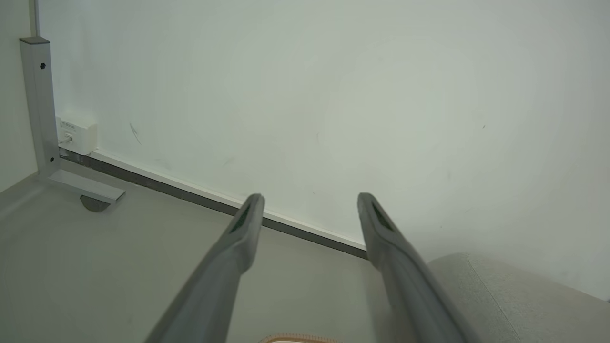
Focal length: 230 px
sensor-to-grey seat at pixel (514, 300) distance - 46.3 cm
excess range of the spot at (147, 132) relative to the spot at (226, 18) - 13.1 cm
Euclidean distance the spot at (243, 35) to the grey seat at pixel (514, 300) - 81.6 cm
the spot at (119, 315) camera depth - 44.4 cm
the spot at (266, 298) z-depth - 61.4 cm
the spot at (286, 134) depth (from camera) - 63.0 cm
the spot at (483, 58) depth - 53.2 cm
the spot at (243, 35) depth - 50.8 cm
